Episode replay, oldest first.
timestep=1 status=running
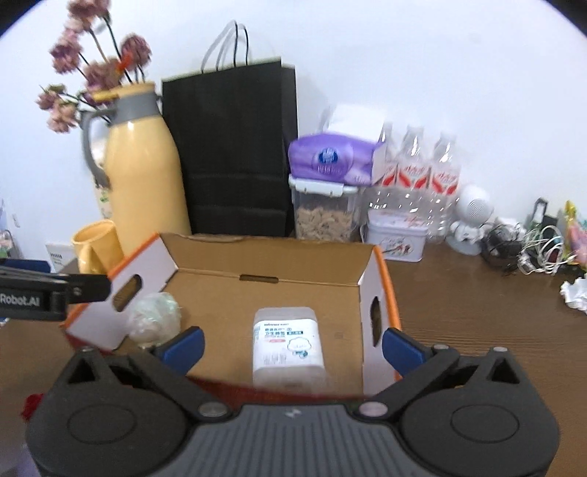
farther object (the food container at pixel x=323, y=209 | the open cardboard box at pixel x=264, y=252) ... The food container
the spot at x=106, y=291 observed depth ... 15.9 centimetres
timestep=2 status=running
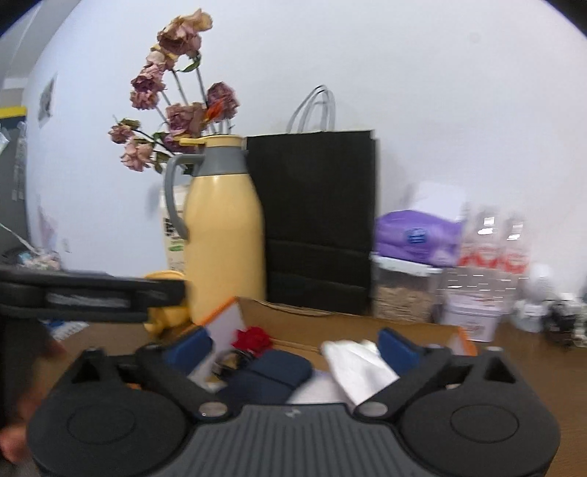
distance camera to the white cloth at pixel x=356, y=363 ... 20.8 centimetres
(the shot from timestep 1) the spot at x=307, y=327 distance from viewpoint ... 25.9 centimetres
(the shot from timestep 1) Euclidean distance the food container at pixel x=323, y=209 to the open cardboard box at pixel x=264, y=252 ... 12.9 centimetres
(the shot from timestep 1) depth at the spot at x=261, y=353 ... 23.0 centimetres
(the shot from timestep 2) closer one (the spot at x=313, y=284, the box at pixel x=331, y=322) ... The box at pixel x=331, y=322
